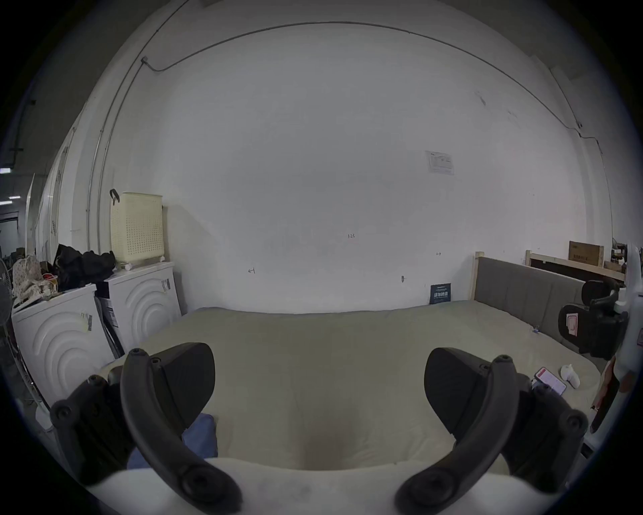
What's the depth of the spot at pixel (387, 412) in this frame in cm? Answer: 39.3 cm
What's the depth of the spot at pixel (415, 106) in this frame in cm? Answer: 99.6 cm
What's the depth of the spot at pixel (205, 303) in this frame in cm? Answer: 122.1 cm
What's the depth of the spot at pixel (450, 306) in this frame in cm? Answer: 103.8 cm
What's the depth of the spot at pixel (420, 412) in this frame in cm? Answer: 36.5 cm
What's the depth of the spot at pixel (471, 208) in this frame in cm? Answer: 109.2 cm
